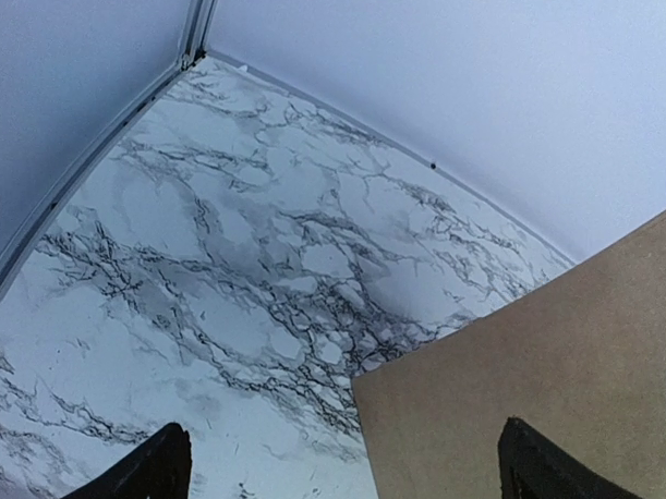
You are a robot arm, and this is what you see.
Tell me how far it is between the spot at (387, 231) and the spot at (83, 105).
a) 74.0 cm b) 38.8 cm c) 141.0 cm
b
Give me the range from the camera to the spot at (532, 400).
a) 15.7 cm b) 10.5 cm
a
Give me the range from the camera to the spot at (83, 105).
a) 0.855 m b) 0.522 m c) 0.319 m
c
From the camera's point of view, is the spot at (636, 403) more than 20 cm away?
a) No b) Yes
a
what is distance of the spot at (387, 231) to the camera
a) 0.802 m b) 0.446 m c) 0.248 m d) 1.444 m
b
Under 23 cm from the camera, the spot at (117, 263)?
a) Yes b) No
b
